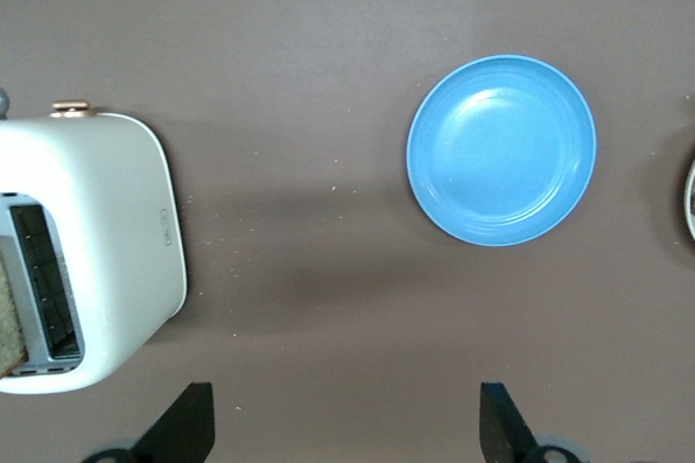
<question>Turned upside down by a half turn, would the image show the blue plate at (502, 146) in its left half?
1) no
2) yes</question>
<answer>2</answer>
<question>If the left side of the image is trimmed away right up to the gripper, is the toaster removed?
1) no
2) yes</question>
<answer>2</answer>
<question>For someone looking through this camera's viewfinder, is the toaster on their right or left?
1) right
2) left</question>
<answer>2</answer>
<question>Taking max over x of the image's centre point and the blue plate at (502, 146), which would be picked, the centre or the object?
1) the centre
2) the object</question>
<answer>2</answer>
